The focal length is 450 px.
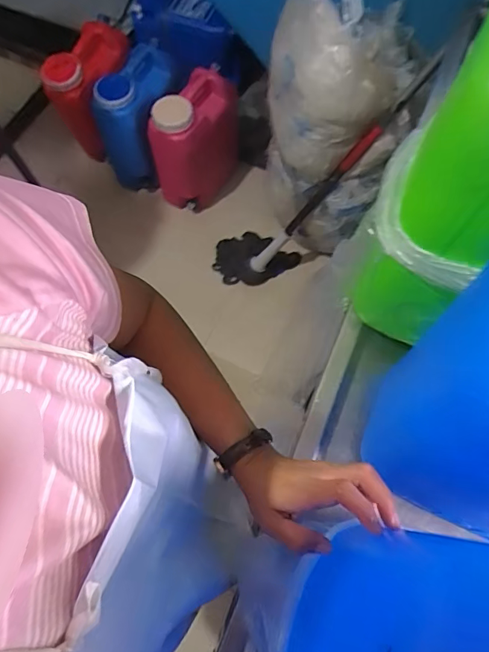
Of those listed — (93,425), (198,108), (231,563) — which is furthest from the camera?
(198,108)

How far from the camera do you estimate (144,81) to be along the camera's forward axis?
140.8 cm

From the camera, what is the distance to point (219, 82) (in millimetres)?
1337

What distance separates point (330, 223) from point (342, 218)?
4.6 cm

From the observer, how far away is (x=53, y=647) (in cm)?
21.4

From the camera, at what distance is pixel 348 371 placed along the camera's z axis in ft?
1.91

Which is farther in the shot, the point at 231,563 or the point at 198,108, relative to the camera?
the point at 198,108

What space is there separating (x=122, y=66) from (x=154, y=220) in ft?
1.59

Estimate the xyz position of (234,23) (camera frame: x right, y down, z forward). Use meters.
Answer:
(-0.031, -0.899, 1.343)

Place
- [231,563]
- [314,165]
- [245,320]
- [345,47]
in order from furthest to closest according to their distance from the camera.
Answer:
[245,320]
[314,165]
[345,47]
[231,563]

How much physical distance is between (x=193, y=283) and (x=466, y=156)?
4.201ft

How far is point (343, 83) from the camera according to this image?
3.080 feet

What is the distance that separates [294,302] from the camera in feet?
4.91

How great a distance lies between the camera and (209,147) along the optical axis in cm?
146.2

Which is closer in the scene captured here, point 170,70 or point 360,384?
point 360,384

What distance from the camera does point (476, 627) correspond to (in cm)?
18.6

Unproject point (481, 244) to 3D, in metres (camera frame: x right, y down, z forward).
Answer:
(0.196, -0.068, 0.372)

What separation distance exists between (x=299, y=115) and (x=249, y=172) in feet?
1.94

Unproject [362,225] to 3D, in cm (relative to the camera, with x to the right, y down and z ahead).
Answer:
(13.7, -11.6, 51.9)

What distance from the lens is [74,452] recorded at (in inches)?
10.03

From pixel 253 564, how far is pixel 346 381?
24.1 cm

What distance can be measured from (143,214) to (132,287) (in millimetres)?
1265

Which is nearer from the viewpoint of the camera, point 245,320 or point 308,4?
point 308,4
